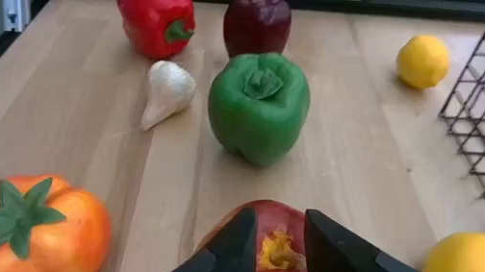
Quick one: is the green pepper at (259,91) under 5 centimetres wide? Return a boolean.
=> false
